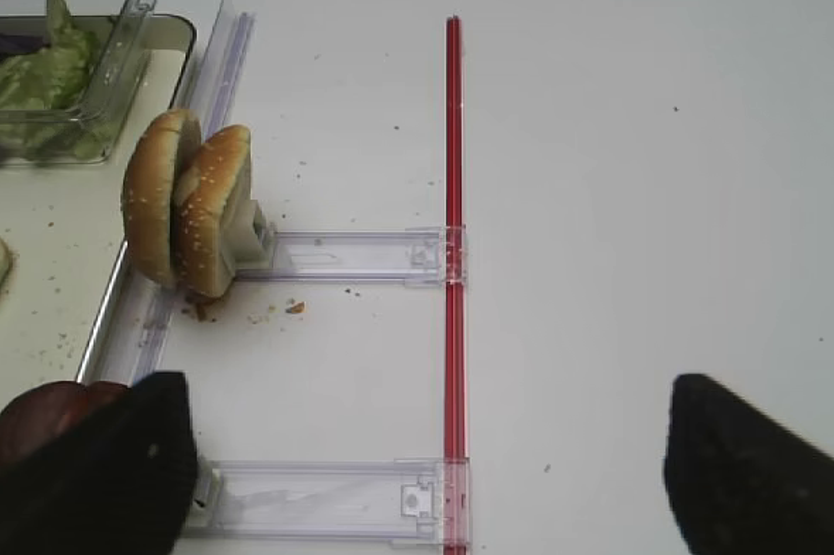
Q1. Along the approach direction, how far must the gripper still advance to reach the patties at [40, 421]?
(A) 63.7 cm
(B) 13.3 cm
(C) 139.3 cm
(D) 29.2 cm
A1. B

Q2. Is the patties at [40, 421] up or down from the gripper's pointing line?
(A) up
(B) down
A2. B

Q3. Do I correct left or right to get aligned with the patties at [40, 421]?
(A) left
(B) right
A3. A

